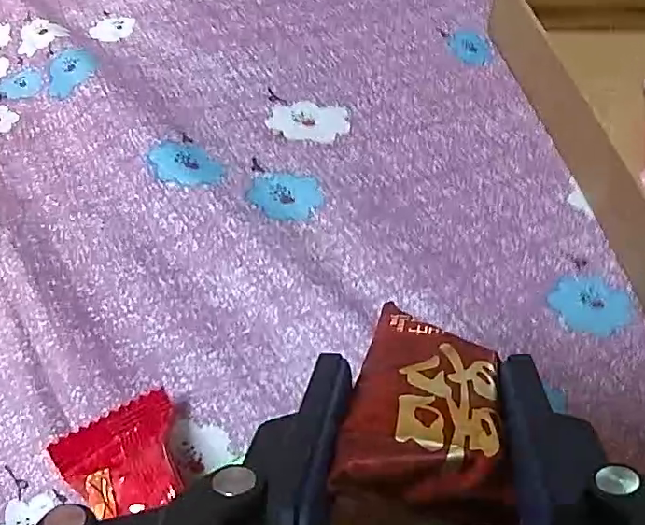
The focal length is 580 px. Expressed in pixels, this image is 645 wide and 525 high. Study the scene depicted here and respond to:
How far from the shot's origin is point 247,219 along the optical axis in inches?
6.82

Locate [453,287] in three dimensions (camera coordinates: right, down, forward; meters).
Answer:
(0.038, 0.007, 0.164)

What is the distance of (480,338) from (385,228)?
0.045 m

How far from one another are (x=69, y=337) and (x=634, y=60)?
0.258 metres

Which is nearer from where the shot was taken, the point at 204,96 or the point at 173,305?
the point at 173,305

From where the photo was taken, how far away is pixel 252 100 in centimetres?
20.4

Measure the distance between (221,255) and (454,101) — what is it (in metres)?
0.108

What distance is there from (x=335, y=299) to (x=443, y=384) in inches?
2.36

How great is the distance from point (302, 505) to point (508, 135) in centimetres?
16.4

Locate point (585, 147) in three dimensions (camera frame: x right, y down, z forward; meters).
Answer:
(0.087, -0.038, 0.174)

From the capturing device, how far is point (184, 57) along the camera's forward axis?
0.710ft

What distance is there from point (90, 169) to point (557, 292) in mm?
157

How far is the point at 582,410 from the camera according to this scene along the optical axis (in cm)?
14.3

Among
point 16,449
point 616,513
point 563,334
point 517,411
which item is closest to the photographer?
point 616,513

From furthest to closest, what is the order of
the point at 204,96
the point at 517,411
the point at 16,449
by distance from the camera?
the point at 204,96
the point at 16,449
the point at 517,411

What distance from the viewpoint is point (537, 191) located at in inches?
7.35

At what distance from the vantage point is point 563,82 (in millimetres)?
177

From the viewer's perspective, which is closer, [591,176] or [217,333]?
[217,333]

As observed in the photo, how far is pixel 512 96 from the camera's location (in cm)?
21.3

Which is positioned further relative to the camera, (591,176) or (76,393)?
(591,176)

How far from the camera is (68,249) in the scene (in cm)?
16.7

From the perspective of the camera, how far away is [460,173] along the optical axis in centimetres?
18.9

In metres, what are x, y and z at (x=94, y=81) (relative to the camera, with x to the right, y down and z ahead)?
(-0.091, -0.067, 0.204)
